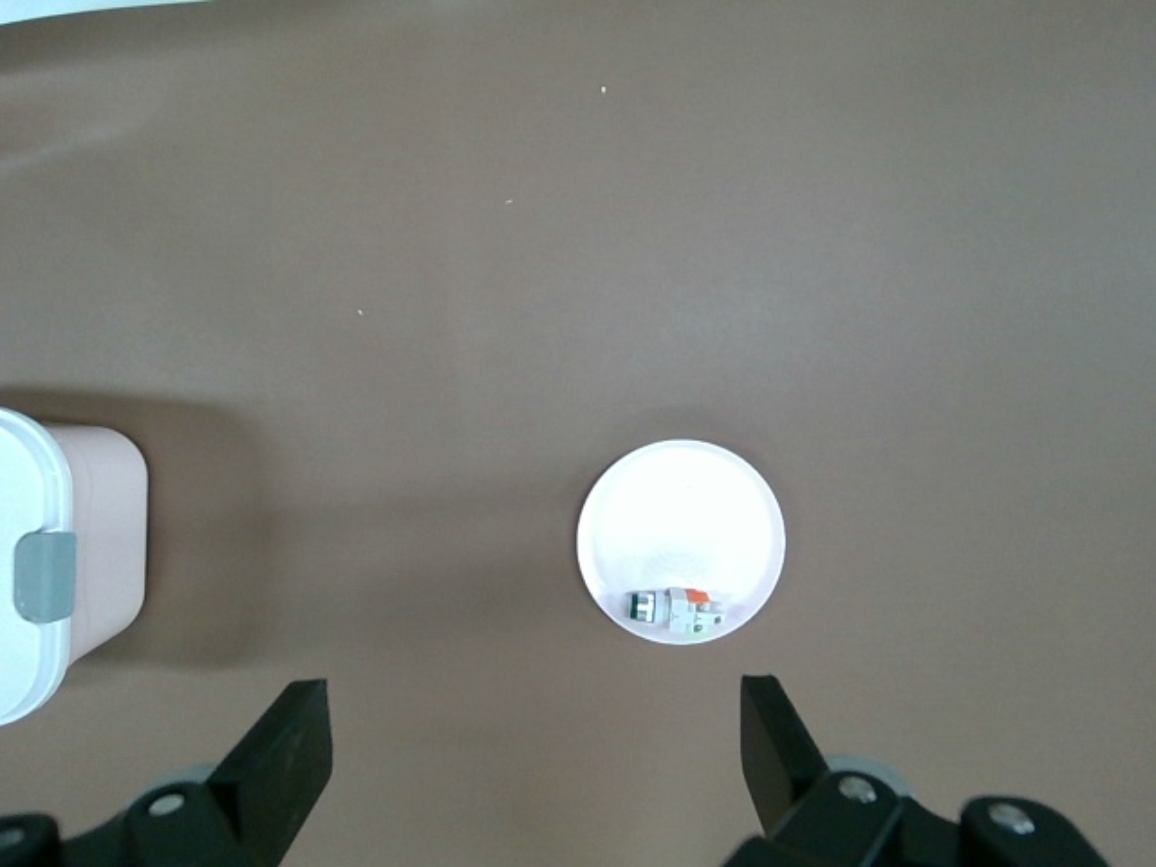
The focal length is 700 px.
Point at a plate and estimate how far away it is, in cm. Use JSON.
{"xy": [680, 515], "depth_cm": 63.5}
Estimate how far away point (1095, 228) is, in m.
0.61
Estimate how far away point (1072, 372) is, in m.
0.62
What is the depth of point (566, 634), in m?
0.65
